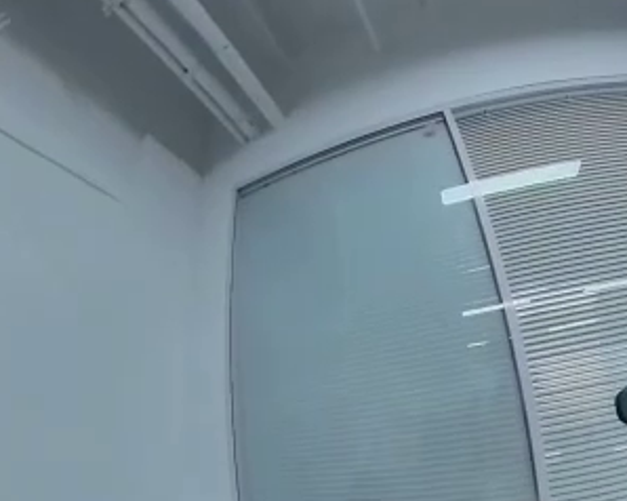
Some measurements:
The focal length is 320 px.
farthest of point <558, 222> and point <133, 158> - point <133, 158>
farthest of point <346, 497> and point <360, 325> - point <360, 325>
point <282, 424> observed depth - 1066mm
distance from point <600, 110> to point <569, 171> - 434mm
depth reading for point <569, 171> - 1013mm
